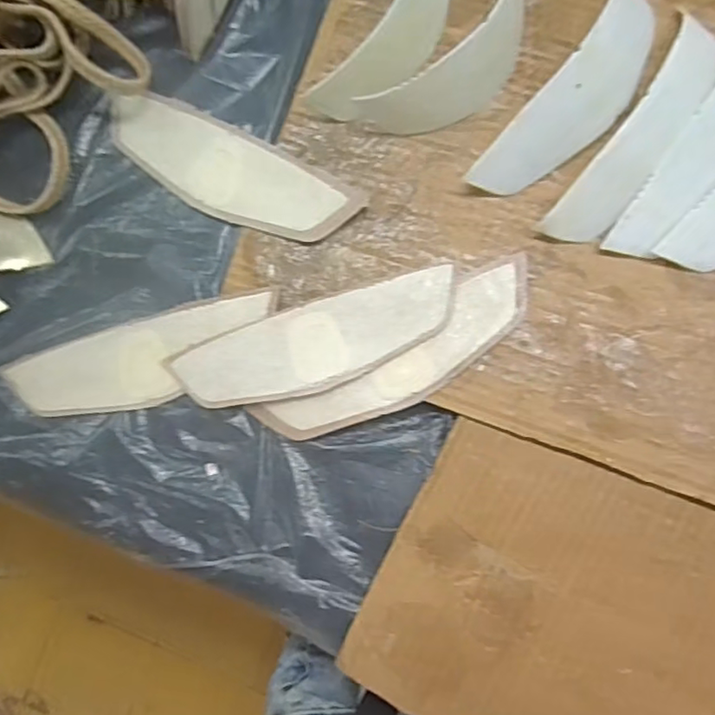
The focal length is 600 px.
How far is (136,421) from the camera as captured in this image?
36.3 cm

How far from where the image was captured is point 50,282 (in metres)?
0.380

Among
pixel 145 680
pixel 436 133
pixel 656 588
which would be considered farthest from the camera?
pixel 145 680

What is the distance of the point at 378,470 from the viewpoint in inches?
13.64

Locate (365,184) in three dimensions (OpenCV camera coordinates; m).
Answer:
(0.005, -0.103, 0.363)

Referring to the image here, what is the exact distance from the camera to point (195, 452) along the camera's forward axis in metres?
0.360

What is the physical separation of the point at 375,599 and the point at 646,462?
167 millimetres

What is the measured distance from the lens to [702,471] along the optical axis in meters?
0.322

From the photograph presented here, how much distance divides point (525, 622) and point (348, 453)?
134mm

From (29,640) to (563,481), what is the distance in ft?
3.758

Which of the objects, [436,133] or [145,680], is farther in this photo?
[145,680]

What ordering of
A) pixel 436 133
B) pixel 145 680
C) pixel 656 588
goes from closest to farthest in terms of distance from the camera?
pixel 656 588, pixel 436 133, pixel 145 680

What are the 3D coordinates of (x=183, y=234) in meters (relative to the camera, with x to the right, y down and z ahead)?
(-0.108, -0.076, 0.372)

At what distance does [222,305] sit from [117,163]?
120 mm

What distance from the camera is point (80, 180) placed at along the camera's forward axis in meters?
0.382

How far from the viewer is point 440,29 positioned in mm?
367

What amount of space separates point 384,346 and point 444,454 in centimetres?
7.0

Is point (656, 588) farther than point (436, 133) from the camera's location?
No

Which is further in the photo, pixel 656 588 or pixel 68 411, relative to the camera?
pixel 68 411

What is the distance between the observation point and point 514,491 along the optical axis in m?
0.333

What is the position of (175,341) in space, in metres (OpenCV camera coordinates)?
(-0.110, -0.009, 0.360)

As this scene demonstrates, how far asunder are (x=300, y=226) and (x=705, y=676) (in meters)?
0.331

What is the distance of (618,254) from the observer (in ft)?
1.119
